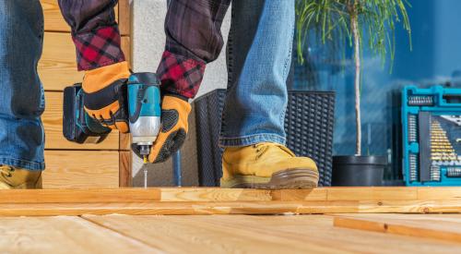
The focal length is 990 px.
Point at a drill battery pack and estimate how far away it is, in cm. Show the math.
Location: (80, 119)
Endpoints: (65, 88), (91, 142)
Size in the image = √((91 − 65)² + (142 − 88)²) = 60 px
True size ≈ 15.9 cm
Distance = focal length × true size ÷ size in the image = 990 × 15.9 ÷ 60 = 262.4 cm
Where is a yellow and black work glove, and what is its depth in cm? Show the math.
Location: (108, 95)
Endpoints: (103, 66), (112, 128)
Size in the image = √((112 − 103)² + (128 − 66)²) = 63 px
True size ≈ 15.1 cm
Distance = focal length × true size ÷ size in the image = 990 × 15.1 ÷ 63 = 237.3 cm
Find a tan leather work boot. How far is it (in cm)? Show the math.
Location: (267, 168)
Endpoints: (222, 164), (317, 172)
Size in the image = √((317 − 222)² + (172 − 164)²) = 95 px
True size ≈ 22.2 cm
Distance = focal length × true size ÷ size in the image = 990 × 22.2 ÷ 95 = 231.3 cm
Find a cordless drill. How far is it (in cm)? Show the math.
Location: (136, 114)
Endpoints: (63, 121), (160, 110)
Size in the image = √((160 − 63)² + (121 − 110)²) = 98 px
True size ≈ 23.4 cm
Distance = focal length × true size ÷ size in the image = 990 × 23.4 ÷ 98 = 236.4 cm
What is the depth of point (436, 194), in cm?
226.9
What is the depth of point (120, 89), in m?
2.386
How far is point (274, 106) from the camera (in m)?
2.405
